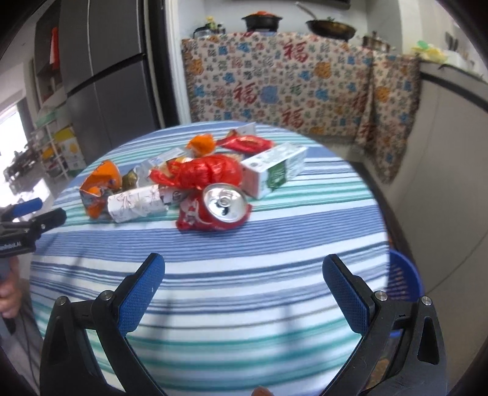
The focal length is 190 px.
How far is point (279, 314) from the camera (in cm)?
14.8
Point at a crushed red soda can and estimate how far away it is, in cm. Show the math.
Location: (219, 208)
Edge pixels: (213, 184), (213, 230)
Span in the image = 230 - 184 = 46 px
Actual span ≈ 5.4 cm
Distance = focal length · actual span / span in the image = 190 · 5.4 / 46 = 22.3 cm
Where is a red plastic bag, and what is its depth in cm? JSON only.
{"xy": [197, 174], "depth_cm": 22.3}
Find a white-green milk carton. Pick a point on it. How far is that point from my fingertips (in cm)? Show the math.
Where the fingertips would meet: pixel (243, 253), depth ≈ 12.9 cm
White-green milk carton: pixel (277, 165), depth ≈ 26.0 cm
Forward = object depth - fingertip depth = 26.0 - 12.9 = 13.1 cm
Right of the fingertips ≈ 4.8 cm
Down from the fingertips ≈ -8.8 cm
Distance = √(forward² + right² + down²) = √(13.1² + 4.8² + (-8.8)²) = 16.5 cm
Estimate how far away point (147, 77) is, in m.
0.751
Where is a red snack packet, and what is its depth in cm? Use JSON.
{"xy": [251, 145], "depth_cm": 34.8}
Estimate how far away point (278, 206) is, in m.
0.258
